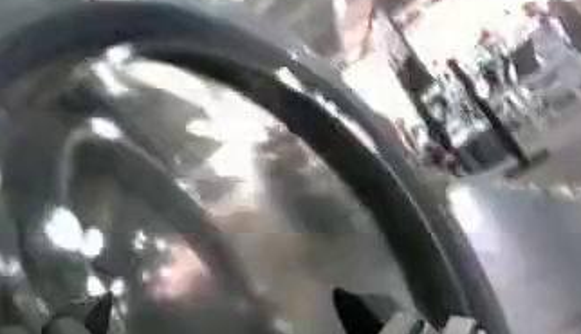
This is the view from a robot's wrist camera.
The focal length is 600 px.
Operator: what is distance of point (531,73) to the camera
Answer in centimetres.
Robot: 623.0 cm.
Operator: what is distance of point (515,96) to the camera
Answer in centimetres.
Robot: 629.7 cm.
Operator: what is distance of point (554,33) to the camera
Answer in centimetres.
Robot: 611.5 cm.
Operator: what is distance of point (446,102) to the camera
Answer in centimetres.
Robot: 667.8 cm.
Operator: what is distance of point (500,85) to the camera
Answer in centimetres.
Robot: 641.4 cm.
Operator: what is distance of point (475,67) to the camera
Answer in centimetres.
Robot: 657.3 cm.
